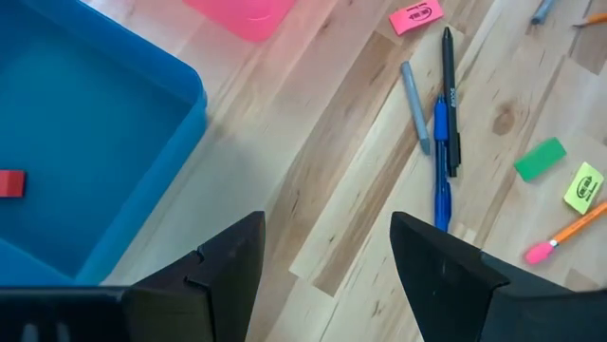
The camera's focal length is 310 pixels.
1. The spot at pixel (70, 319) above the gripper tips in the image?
no
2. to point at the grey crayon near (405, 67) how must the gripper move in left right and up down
right 8.1 cm, up 5.1 cm
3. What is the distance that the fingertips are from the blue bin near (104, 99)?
roughly 24.5 cm
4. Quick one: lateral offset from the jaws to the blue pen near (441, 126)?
right 11.2 cm
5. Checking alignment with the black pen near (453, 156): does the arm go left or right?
right
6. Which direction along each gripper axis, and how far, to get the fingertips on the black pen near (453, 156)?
right 12.3 cm, down 2.4 cm, forward 16.9 cm
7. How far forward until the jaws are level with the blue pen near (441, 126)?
roughly 18.0 cm
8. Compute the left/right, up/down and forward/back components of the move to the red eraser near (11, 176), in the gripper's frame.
left 23.5 cm, down 2.6 cm, forward 12.0 cm
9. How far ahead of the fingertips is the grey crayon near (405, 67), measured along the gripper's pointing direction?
roughly 20.3 cm
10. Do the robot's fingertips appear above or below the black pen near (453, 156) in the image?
below
